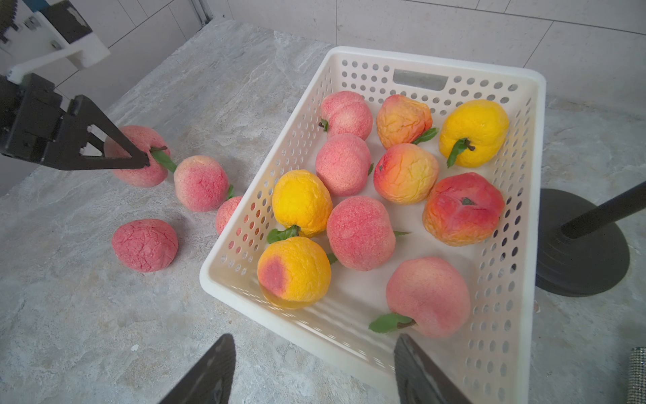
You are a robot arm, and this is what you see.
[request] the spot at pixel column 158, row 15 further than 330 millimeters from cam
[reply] Yes
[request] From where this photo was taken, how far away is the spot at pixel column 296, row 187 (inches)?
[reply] About 9.7 inches
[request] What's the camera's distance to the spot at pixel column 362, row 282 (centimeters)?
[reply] About 26.4 centimeters
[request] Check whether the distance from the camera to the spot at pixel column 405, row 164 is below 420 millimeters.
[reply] Yes
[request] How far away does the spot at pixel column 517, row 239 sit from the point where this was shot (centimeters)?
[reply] About 19.3 centimeters
